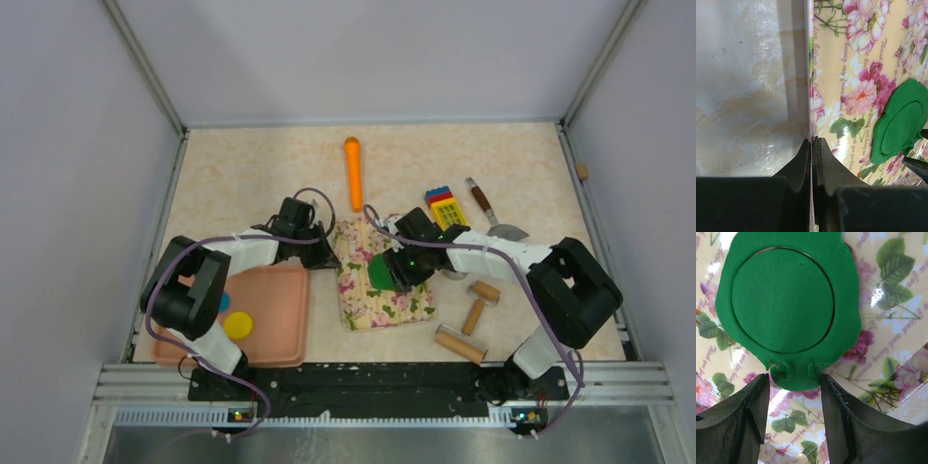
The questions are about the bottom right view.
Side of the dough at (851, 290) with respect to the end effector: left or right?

Right, no doubt.

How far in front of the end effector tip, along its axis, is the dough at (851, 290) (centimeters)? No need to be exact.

The dough at (851, 290): 2 centimeters.

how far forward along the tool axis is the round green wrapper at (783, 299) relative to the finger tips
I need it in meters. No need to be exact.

Still 0.02 meters.

